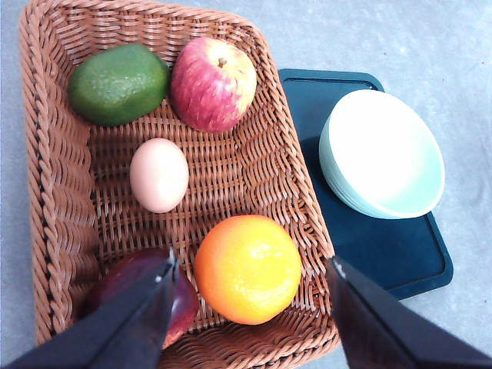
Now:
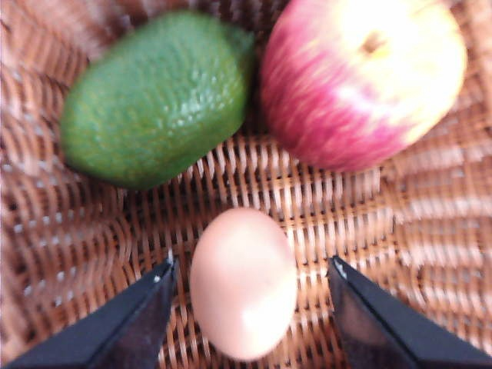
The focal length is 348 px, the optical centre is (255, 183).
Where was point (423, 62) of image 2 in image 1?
[239, 73]
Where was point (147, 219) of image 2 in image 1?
[101, 153]
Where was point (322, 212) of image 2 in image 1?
[204, 161]
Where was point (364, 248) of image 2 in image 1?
[227, 182]
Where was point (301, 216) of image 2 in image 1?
[193, 161]
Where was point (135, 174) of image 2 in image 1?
[107, 109]
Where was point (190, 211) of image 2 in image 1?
[127, 153]
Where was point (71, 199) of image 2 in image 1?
[66, 123]
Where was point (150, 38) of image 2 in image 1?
[123, 50]
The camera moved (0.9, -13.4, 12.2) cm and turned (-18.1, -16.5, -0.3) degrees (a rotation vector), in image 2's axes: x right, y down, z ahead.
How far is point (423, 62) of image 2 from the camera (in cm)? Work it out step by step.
Same point in image 1: (239, 73)
Lens distortion: small
With the camera's turn undone = (239, 73) rotated by (18.1, 16.5, 0.3) degrees = (349, -73)
Shift in y = -73 - 62 = -135 px
Pixels from centre = -73 - 183 = -256 px
Depth = (focal length * move down - pixels from centre * move ahead) / shift = (348 * (-13.4) - (-256) * 12.2) / (-135) = (-4663.2 - (-3123.2)) / (-135) = -1540 / (-135) = 11.4 cm
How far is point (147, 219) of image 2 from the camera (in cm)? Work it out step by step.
Same point in image 1: (101, 153)
Lens distortion: small
With the camera's turn undone = (101, 153) rotated by (18.1, 16.5, 0.3) degrees = (204, 41)
Shift in y = 41 - 219 = -178 px
Pixels from centre = 41 - 183 = -142 px
Depth = (focal length * move down - pixels from centre * move ahead) / shift = (348 * (-13.4) - (-142) * 12.2) / (-178) = (-4663.2 - (-1732.4)) / (-178) = -2930.8 / (-178) = 16.5 cm
